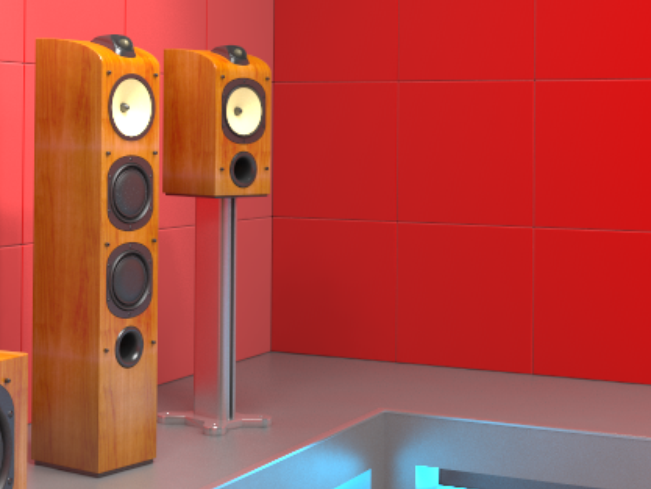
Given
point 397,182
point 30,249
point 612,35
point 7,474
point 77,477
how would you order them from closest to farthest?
1. point 7,474
2. point 77,477
3. point 30,249
4. point 612,35
5. point 397,182

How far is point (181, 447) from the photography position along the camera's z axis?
3.63 metres

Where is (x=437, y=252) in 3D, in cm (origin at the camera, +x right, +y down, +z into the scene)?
(39, 2, 489)

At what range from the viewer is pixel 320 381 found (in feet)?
15.1

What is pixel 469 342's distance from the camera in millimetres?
4865

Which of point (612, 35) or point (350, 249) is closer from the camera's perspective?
point (612, 35)

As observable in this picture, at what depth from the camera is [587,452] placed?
3894 millimetres

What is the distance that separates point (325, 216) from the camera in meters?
5.06

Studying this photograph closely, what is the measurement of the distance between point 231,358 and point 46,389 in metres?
0.64

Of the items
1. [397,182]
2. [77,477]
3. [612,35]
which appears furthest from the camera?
[397,182]

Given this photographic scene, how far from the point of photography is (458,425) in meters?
4.05

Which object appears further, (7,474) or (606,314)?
(606,314)

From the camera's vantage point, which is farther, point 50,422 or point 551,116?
point 551,116

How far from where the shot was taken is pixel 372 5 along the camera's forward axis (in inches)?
194

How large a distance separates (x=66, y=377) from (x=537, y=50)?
2.13m

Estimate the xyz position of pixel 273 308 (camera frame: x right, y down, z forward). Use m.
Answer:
(-0.19, 0.23, 5.18)

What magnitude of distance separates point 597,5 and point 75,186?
6.85 ft

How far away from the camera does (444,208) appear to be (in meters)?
4.87

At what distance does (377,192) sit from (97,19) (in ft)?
4.40

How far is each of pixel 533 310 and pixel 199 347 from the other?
1358 millimetres

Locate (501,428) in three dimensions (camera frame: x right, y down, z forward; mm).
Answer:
(498, 517, 3995)

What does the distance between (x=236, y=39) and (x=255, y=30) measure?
0.15 meters

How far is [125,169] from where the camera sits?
10.9 ft
